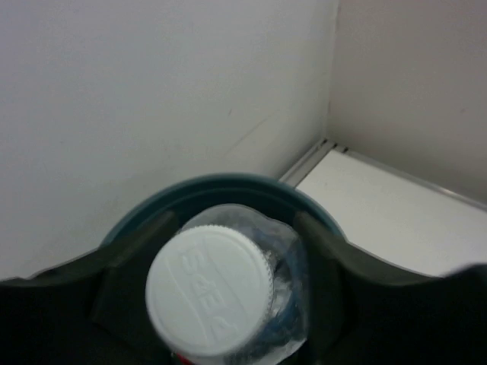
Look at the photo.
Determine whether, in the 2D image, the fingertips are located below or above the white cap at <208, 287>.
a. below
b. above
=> b
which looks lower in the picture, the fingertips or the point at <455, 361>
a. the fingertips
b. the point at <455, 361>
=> b
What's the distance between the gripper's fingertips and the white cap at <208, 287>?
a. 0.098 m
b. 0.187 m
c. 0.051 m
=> c
